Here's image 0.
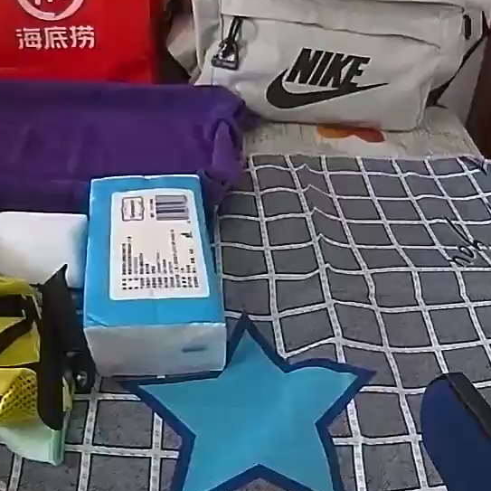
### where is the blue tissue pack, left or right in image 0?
left

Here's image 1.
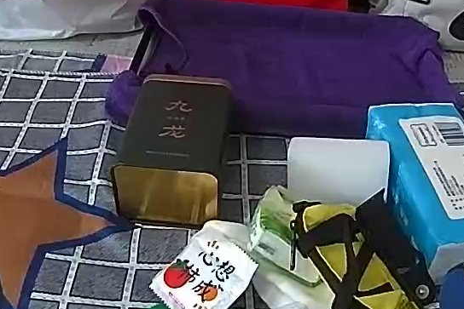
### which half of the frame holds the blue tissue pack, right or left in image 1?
right

